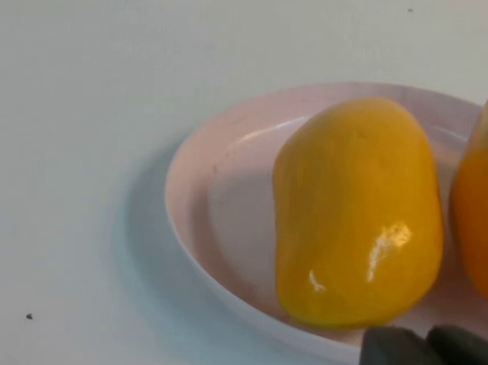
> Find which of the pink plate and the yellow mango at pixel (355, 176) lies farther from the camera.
the pink plate
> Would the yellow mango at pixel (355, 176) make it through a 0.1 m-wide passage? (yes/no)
yes
